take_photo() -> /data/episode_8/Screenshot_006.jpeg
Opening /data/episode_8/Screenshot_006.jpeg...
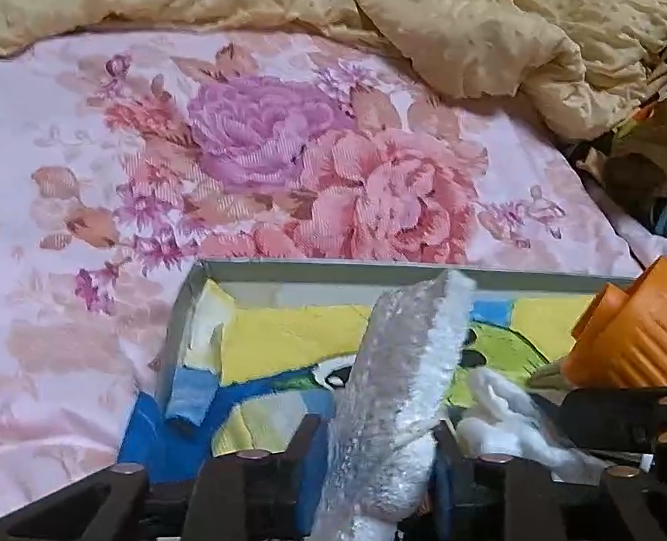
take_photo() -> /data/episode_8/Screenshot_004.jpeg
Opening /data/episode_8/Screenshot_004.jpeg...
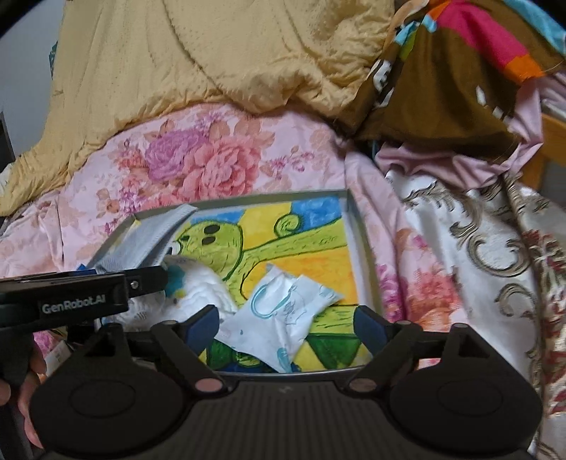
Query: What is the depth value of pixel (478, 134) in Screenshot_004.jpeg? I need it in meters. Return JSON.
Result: {"value_m": 0.218}
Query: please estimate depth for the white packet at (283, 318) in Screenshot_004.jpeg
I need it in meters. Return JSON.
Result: {"value_m": 0.185}
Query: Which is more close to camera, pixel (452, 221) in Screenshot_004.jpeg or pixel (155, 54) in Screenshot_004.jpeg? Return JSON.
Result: {"value": "pixel (452, 221) in Screenshot_004.jpeg"}
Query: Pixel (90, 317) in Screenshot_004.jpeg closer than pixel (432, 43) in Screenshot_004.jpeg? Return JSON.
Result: {"value": true}
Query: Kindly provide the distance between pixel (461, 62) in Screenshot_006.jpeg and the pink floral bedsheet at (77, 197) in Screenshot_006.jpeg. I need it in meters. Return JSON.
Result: {"value_m": 0.329}
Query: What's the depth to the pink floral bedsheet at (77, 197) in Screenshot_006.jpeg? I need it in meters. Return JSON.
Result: {"value_m": 0.348}
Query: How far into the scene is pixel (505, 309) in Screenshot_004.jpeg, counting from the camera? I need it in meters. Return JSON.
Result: {"value_m": 0.158}
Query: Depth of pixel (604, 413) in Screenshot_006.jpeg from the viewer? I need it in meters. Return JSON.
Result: {"value_m": 0.147}
